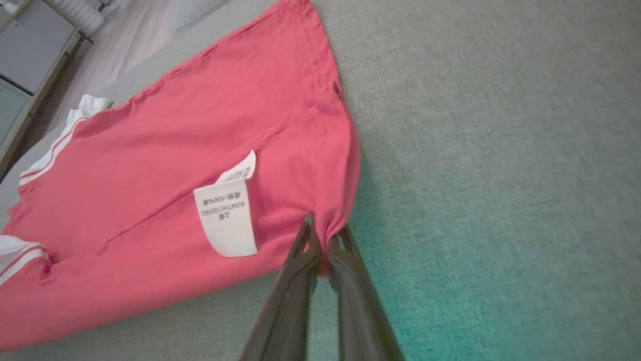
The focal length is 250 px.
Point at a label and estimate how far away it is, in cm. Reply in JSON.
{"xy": [221, 198], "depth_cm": 11.1}
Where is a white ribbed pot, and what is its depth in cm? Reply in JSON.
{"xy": [87, 25], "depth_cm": 228.2}
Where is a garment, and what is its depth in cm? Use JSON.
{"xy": [250, 98], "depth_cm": 18.0}
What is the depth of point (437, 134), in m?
0.128
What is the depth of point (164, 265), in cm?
14.4
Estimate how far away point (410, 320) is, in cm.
11.0
